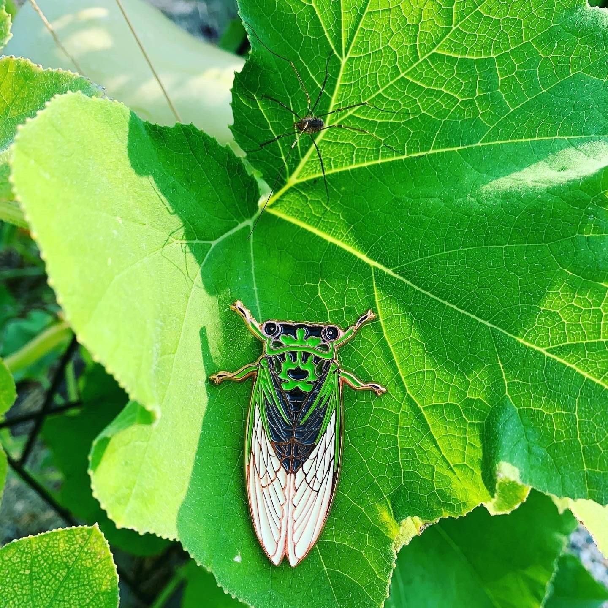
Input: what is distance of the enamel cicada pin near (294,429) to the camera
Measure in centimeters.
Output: 20.8 centimeters
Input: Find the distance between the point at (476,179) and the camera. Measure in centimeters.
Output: 22.1 centimeters
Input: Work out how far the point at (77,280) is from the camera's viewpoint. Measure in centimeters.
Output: 17.8 centimeters
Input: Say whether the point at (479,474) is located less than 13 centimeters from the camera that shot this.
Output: nope
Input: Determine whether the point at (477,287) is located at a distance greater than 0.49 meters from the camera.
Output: nope
